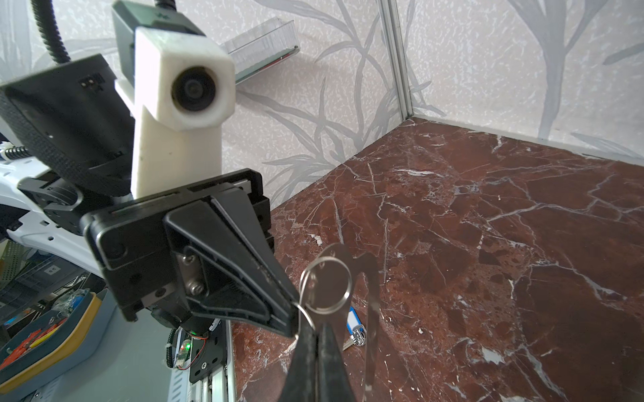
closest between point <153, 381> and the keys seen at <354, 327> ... the keys seen at <354, 327>
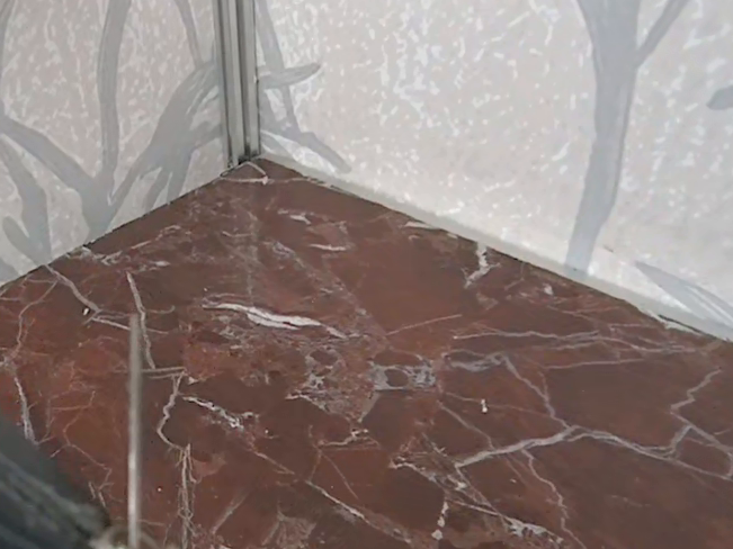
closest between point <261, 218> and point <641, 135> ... point <641, 135>
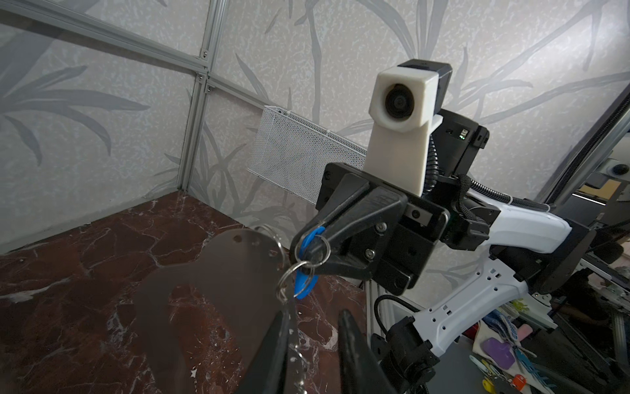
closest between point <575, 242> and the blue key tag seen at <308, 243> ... the blue key tag seen at <308, 243>
